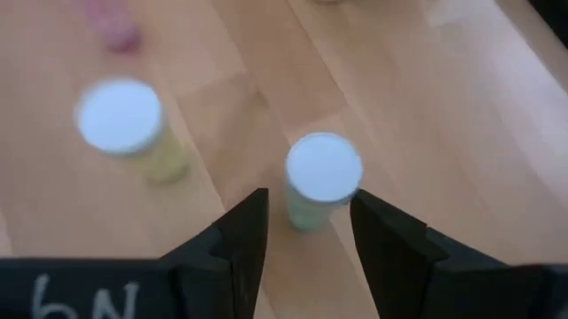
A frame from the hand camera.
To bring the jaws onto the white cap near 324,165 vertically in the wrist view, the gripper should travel 18 mm up.
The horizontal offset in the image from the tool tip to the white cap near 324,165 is 4 mm right.
